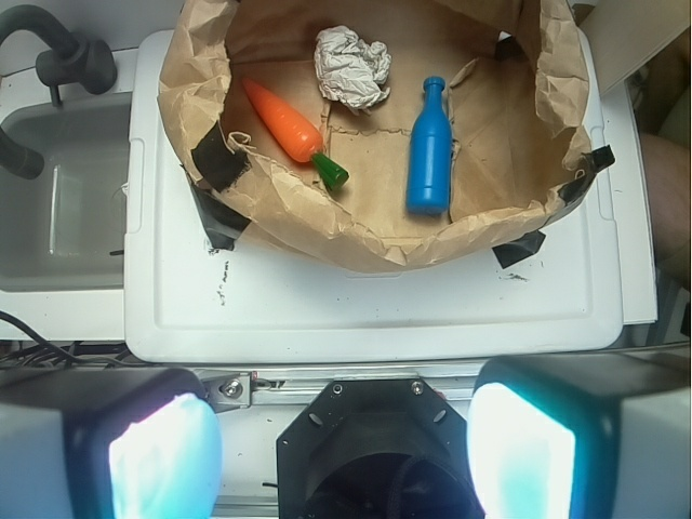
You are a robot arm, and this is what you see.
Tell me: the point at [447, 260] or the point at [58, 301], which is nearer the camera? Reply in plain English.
The point at [447, 260] is nearer.
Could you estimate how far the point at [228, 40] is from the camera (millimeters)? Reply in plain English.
It's about 271 mm away.
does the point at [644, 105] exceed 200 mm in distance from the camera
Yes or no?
Yes.
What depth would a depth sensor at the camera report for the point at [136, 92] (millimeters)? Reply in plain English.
305 mm, roughly.
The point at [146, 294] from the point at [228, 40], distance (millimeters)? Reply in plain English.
roughly 215 mm
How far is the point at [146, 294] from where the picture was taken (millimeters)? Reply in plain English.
Roughly 292 mm.
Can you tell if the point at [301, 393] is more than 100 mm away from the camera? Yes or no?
Yes.
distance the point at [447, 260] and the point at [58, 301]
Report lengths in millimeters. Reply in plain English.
I'd say 334 mm.
